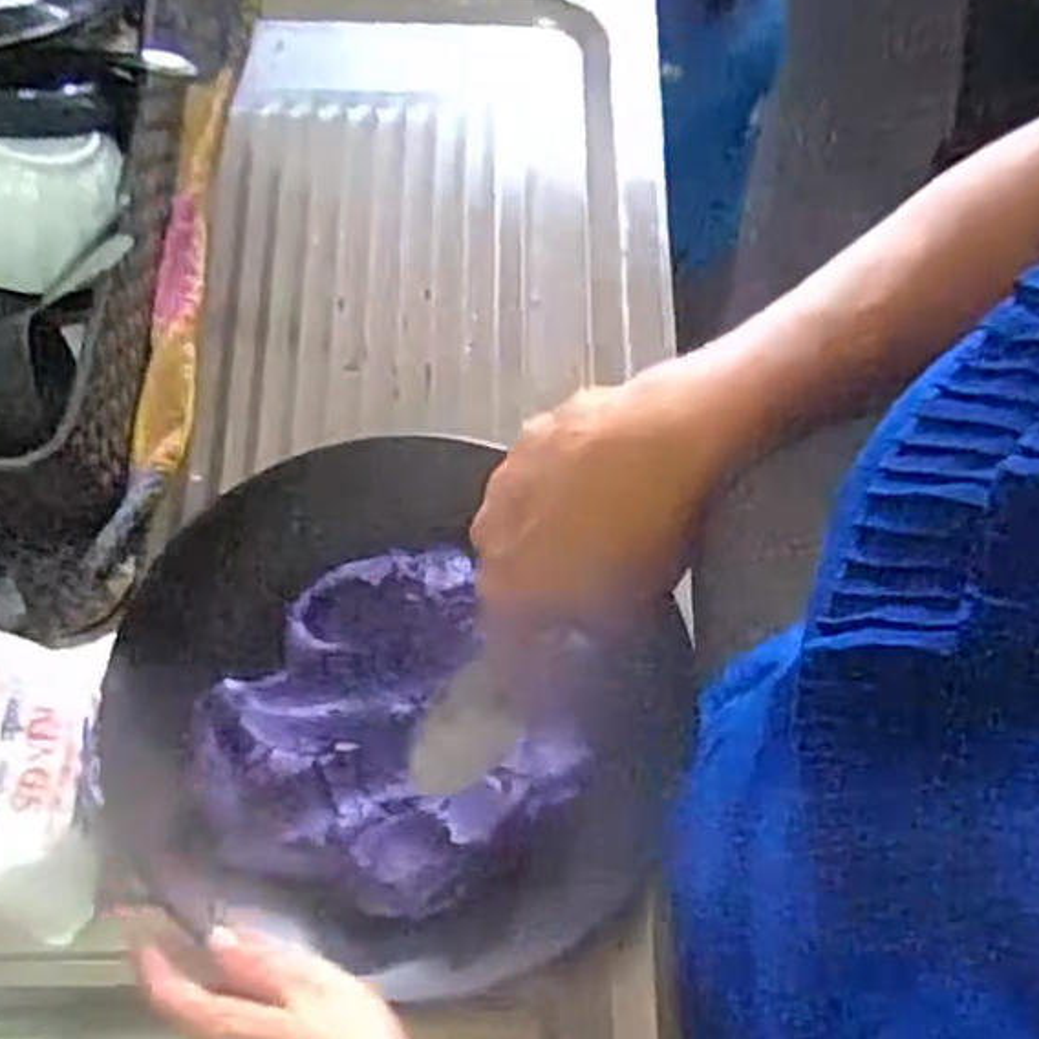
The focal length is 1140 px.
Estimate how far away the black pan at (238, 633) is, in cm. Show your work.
Edge pixels: (97, 723), (688, 719)
Real size: about 28.4 cm
Size in pixels = sqrt((688 - 97)^2 + (723 - 719)^2) = 591 px
Depth = focal length * real size / size in pixels = 1140 * 28.4 / 591 = 54.8 cm
